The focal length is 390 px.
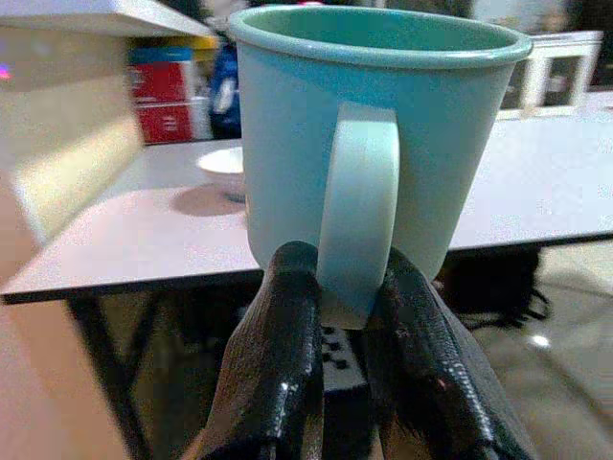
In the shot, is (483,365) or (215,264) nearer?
(483,365)

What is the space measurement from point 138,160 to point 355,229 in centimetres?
91.1

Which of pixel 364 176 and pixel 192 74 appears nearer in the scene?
pixel 364 176

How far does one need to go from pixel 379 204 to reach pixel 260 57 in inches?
2.02

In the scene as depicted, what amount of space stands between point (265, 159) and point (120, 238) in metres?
0.48

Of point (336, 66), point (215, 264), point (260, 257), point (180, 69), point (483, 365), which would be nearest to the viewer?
point (483, 365)

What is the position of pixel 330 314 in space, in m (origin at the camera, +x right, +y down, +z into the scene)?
(0.005, 0.019, 0.080)

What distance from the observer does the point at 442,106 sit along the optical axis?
0.09 metres

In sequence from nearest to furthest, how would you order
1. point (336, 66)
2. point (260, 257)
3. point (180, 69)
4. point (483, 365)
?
point (483, 365) → point (336, 66) → point (260, 257) → point (180, 69)

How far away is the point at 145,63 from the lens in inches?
38.38

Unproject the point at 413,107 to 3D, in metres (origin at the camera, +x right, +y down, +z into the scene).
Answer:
(0.024, -0.026, 0.086)

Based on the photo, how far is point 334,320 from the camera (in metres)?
0.08

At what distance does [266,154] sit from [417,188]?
4.2 cm

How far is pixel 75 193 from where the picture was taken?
0.71 metres

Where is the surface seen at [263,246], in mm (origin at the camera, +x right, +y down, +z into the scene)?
(-14, 7, 127)

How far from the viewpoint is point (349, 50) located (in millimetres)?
78

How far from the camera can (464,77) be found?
0.283 ft

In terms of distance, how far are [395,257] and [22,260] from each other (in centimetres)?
63.9

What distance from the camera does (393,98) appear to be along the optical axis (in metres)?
0.08

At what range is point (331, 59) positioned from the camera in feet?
0.26

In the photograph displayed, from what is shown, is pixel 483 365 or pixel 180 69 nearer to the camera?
pixel 483 365

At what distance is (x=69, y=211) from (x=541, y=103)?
1.16 meters

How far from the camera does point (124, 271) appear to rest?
447 millimetres
